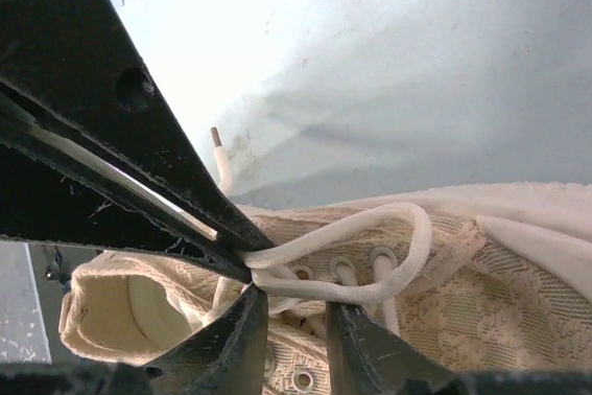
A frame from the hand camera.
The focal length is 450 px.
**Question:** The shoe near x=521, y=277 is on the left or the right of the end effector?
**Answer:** right

